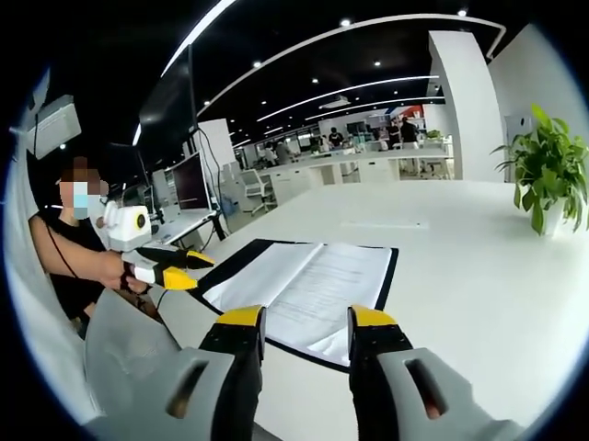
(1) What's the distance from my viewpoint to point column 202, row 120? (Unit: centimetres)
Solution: Around 422.5cm.
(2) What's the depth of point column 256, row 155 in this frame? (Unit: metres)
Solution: Around 5.318m.
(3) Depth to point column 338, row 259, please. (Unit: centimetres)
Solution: Around 43.2cm.
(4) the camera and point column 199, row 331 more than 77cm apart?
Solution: No.
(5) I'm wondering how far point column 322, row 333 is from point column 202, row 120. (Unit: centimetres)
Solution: Around 567.5cm.
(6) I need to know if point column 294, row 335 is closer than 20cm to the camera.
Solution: No.
